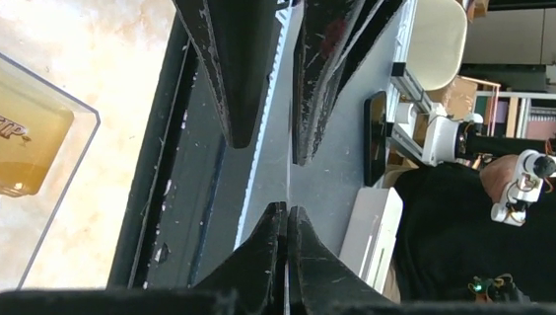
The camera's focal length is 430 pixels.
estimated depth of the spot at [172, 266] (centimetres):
41
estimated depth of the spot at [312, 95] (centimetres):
13
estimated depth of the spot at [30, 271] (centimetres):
30
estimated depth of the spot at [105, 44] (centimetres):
32
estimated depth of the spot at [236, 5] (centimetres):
13
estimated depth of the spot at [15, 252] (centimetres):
29
